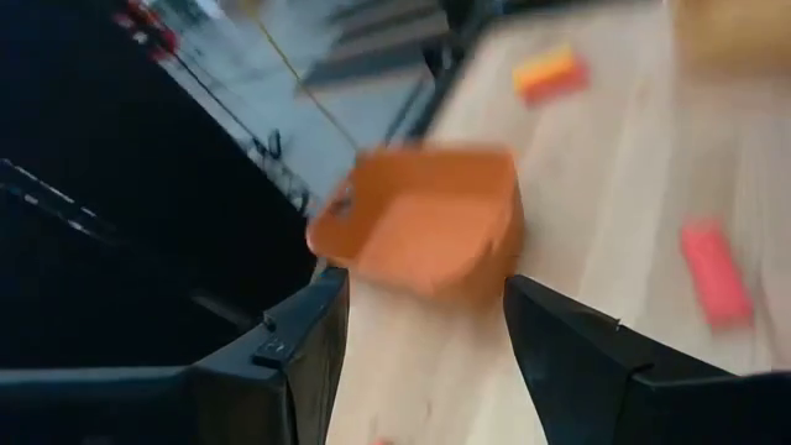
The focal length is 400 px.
The gap from the gripper tips to the orange bin @ (420, 229) is around 34.4 cm.
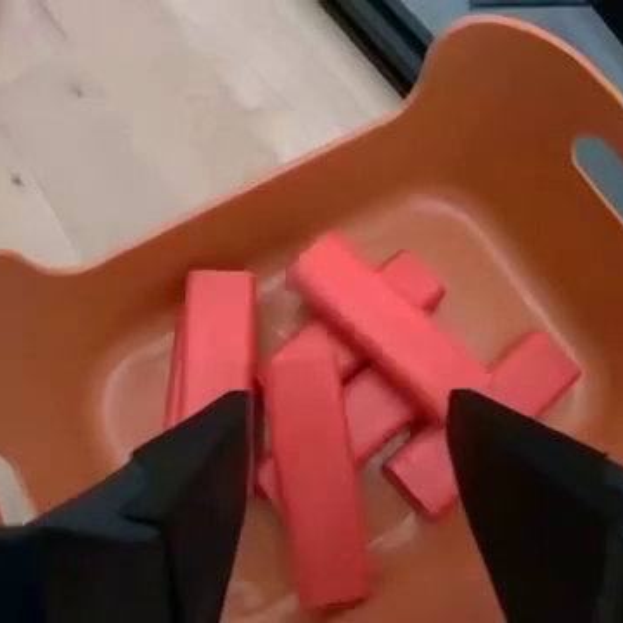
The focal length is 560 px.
The gap from the gripper tips to the red blocks @ (334, 374) is around 7.4 cm.
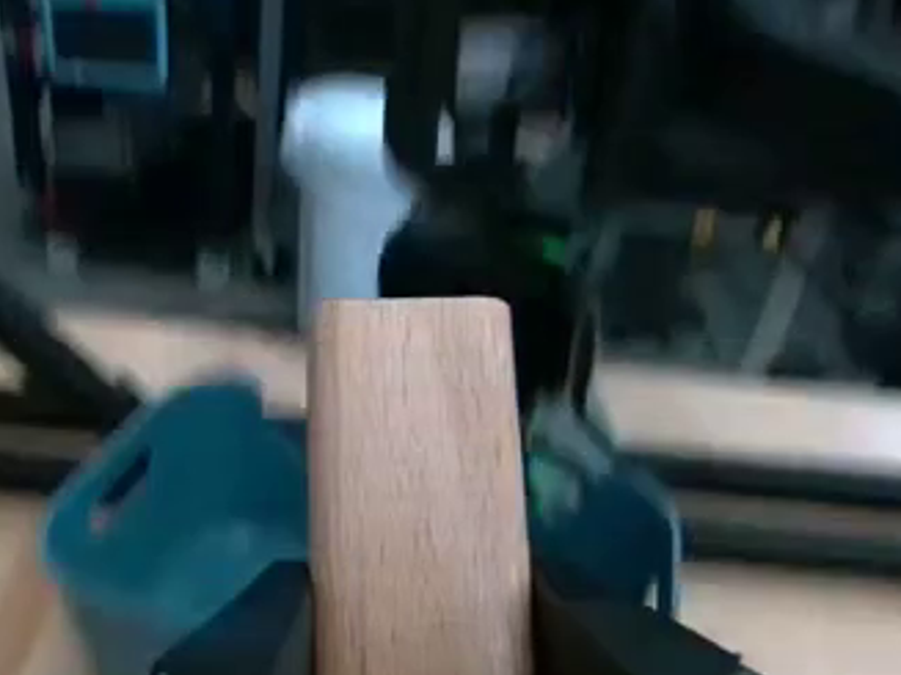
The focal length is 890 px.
The gap from the gripper tips to the tan block @ (420, 607) is around 1.5 cm.
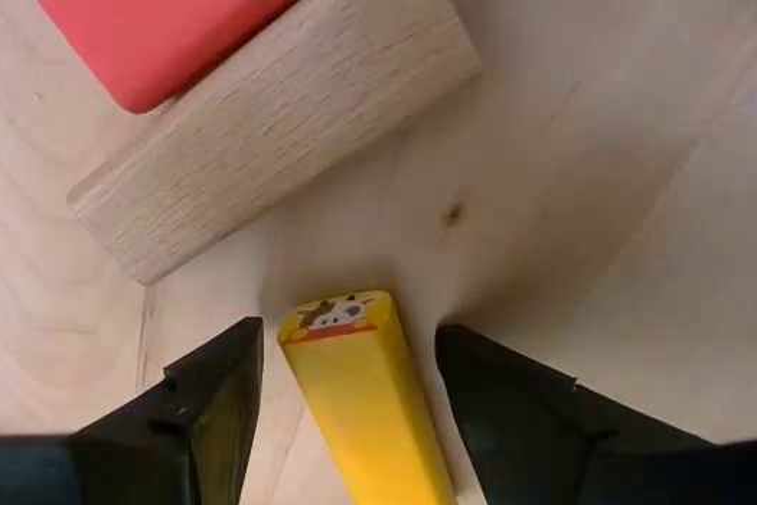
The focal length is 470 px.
The gap from the gripper tips to the tan block @ (277, 130) is around 5.8 cm.
